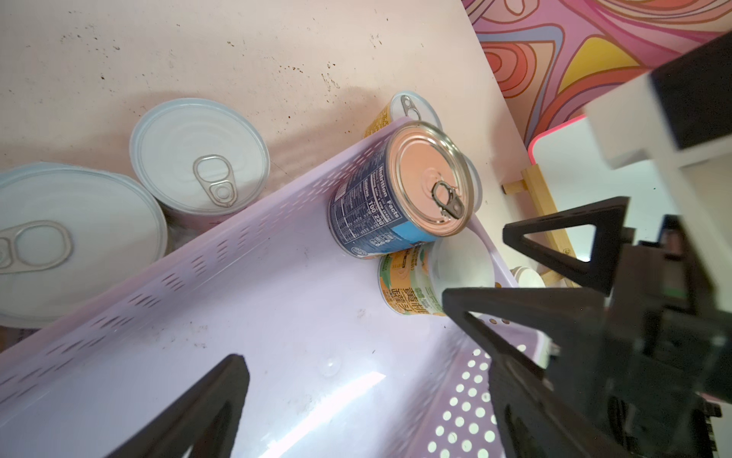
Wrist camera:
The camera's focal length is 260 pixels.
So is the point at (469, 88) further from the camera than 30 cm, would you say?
yes
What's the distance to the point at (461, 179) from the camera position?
20.9 cm
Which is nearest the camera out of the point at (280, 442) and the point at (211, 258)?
the point at (211, 258)
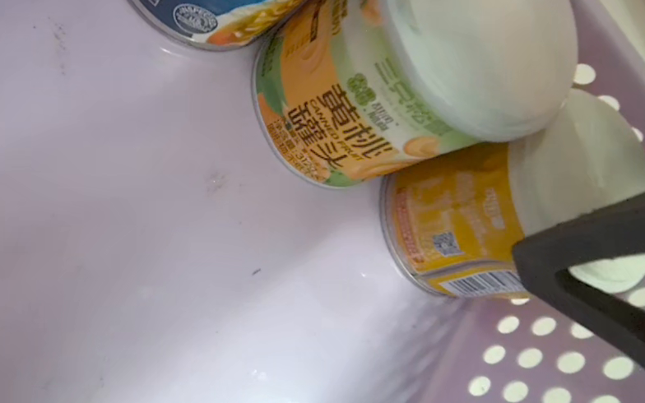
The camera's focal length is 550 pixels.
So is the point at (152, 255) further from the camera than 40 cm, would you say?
no
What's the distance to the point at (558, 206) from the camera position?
20.1 cm
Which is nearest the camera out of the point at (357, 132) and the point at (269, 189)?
the point at (357, 132)
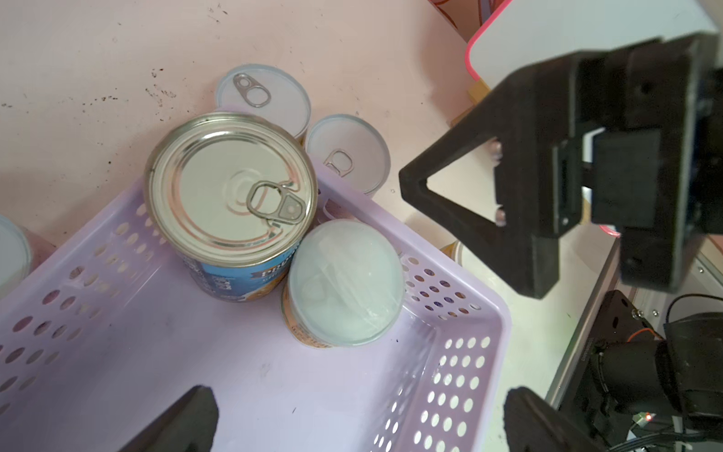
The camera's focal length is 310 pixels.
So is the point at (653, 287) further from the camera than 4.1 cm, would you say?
yes
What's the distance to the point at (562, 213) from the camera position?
9.5 cm
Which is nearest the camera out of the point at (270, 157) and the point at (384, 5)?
the point at (270, 157)
